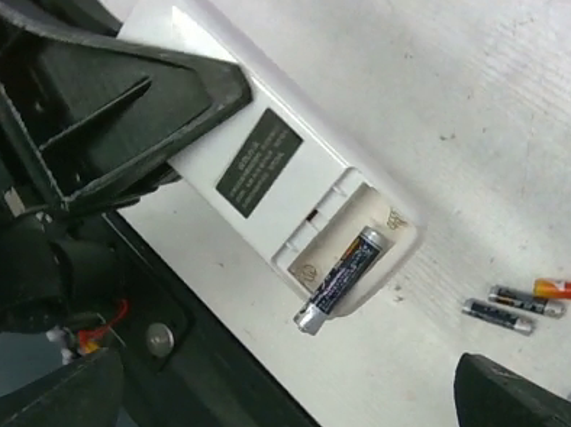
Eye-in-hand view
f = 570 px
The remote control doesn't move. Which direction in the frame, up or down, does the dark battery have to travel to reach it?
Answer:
up
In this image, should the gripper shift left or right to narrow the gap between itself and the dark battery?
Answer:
right
